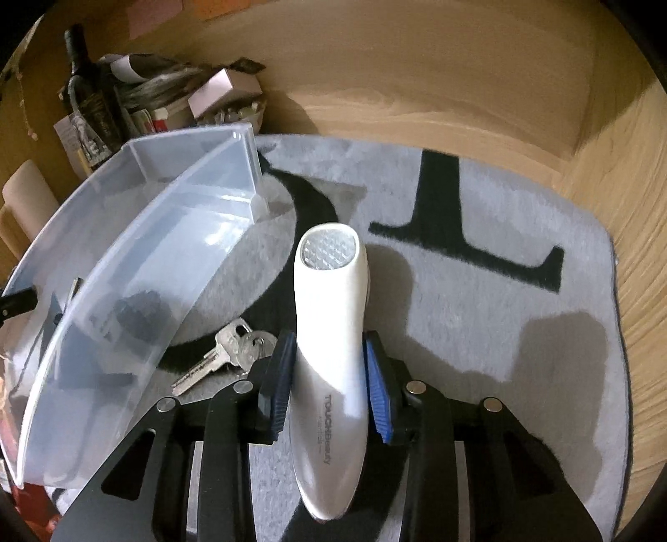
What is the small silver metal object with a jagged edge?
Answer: A key
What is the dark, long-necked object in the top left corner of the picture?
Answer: A bottle
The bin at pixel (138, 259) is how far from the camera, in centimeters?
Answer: 9.9 centimeters.
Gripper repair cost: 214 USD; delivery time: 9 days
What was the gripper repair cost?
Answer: 214 USD
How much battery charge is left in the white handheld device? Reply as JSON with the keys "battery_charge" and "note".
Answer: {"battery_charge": null, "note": "The photo can't show how much charge the device has, or whether it has a battery."}
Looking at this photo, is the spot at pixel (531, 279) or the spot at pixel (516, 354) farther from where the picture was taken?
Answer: The spot at pixel (531, 279).
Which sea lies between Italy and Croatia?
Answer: The Adriatic Sea lies between Italy and Croatia.
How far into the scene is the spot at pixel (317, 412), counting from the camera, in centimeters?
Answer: 8.9 centimeters.
